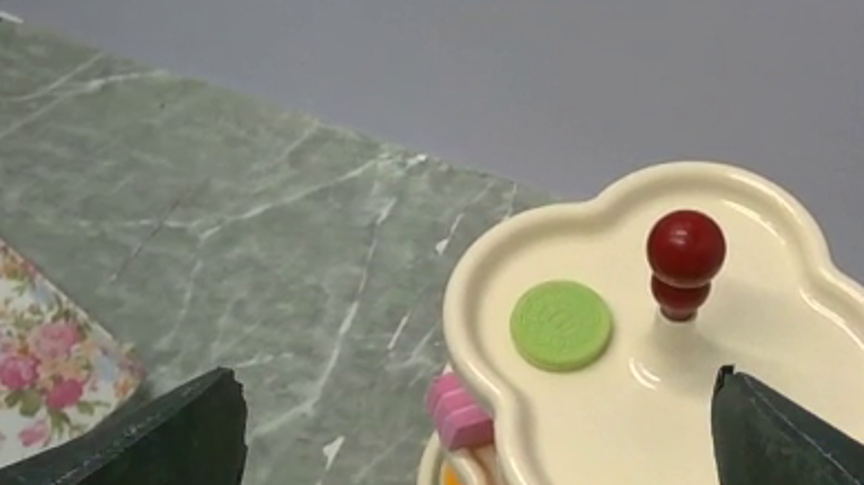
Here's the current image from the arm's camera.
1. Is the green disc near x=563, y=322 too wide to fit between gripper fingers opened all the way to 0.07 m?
no
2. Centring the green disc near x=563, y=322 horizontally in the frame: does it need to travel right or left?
left
